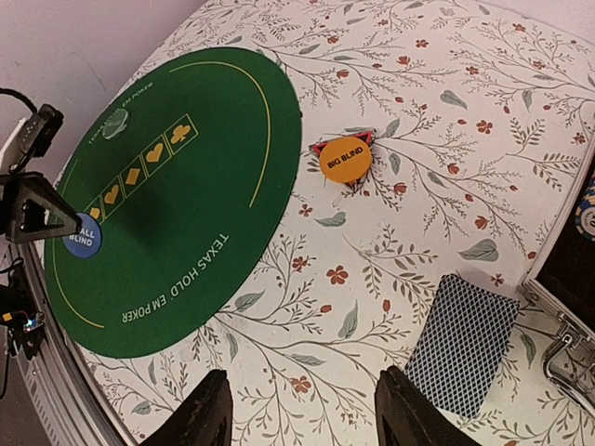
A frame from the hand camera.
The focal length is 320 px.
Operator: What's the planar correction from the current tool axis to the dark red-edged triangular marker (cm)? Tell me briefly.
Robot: Roughly 6.3 centimetres right and 3.7 centimetres up.
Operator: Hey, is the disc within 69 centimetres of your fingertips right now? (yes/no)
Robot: yes
